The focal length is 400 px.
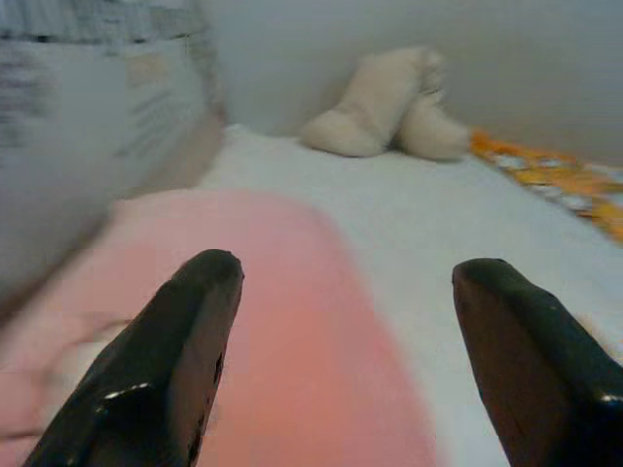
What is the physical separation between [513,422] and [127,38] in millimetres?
623

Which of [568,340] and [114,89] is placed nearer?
[568,340]

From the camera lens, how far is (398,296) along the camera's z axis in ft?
1.625

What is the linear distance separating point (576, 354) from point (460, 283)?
0.127ft

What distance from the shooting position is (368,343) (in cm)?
25.9

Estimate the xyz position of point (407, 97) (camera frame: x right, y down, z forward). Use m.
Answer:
(0.252, -0.364, 1.050)

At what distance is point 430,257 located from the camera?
0.596 m

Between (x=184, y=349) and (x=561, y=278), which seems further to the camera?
(x=561, y=278)

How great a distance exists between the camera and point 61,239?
14.54 inches

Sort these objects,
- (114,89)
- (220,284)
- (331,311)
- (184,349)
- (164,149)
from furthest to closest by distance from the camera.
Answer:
(164,149)
(114,89)
(331,311)
(220,284)
(184,349)

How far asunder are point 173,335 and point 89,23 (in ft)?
1.659

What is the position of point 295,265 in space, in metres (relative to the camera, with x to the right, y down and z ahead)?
(-0.013, 0.023, 0.305)

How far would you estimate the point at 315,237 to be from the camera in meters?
0.355

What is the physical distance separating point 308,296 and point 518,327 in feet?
0.693

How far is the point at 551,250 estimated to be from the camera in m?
0.665

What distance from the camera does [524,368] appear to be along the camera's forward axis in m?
0.069

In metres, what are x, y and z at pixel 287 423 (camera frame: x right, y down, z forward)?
(-0.012, 0.092, 0.193)

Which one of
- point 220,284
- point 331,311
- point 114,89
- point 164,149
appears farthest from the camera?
point 164,149

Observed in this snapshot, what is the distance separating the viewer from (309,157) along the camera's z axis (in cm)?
98.4

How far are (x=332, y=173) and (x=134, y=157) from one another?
0.453 meters

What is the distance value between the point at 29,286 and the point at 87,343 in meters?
0.163

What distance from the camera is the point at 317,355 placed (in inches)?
9.17

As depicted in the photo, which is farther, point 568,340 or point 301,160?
point 301,160
